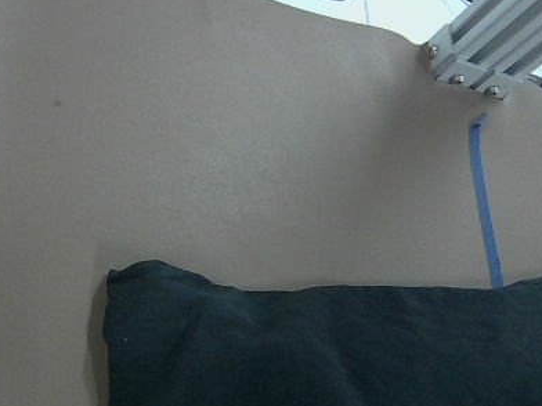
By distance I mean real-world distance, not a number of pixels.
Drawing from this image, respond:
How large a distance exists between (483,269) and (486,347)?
5.7cm

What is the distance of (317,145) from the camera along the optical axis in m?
0.392

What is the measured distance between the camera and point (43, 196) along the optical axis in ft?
0.978

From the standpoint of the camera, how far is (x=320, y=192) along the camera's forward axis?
14.88 inches

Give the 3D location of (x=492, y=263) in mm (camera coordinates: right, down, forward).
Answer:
(142, 39, 423)

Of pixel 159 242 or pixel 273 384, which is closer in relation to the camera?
pixel 273 384

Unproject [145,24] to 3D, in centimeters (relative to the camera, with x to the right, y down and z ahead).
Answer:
(-7.2, -10.2, 37.0)

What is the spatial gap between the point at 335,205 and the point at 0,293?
0.634 feet

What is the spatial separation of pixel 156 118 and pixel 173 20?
71mm

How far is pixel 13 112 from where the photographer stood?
0.309m

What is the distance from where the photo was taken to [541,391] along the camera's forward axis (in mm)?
383

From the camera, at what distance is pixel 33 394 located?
0.260m

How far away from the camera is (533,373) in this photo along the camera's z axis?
15.20 inches

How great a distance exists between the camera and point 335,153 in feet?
1.300

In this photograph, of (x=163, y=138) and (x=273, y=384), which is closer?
(x=273, y=384)

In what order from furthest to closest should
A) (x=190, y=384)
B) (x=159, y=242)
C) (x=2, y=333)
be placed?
(x=159, y=242) → (x=190, y=384) → (x=2, y=333)

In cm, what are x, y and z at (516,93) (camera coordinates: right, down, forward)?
(18.4, -8.2, 50.5)

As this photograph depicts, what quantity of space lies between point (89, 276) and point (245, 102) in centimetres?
14.5

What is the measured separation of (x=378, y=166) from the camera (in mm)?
408

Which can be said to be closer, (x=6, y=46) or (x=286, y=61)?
(x=6, y=46)

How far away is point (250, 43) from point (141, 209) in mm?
139

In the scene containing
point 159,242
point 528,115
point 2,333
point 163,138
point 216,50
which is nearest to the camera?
point 2,333

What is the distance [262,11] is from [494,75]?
0.169m
